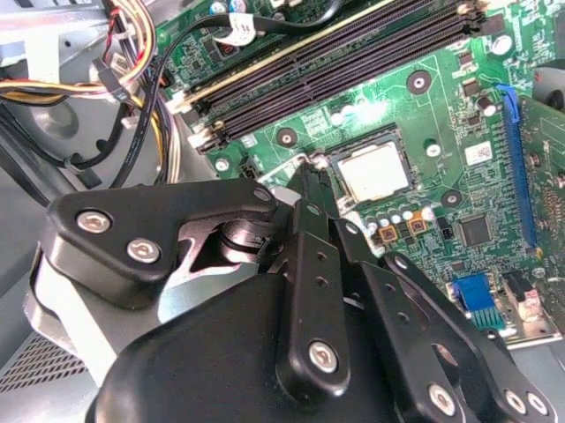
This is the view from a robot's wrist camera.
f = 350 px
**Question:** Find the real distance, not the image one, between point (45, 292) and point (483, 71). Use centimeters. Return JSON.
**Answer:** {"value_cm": 19.7}

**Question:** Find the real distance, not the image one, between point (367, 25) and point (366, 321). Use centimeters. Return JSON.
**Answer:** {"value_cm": 13.4}

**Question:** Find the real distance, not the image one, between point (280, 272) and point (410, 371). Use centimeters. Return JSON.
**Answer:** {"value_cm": 4.0}

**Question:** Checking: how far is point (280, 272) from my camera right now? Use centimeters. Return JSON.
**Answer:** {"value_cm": 9.6}

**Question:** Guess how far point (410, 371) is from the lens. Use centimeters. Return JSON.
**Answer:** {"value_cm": 7.0}

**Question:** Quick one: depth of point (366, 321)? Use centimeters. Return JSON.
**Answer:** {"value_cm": 8.8}

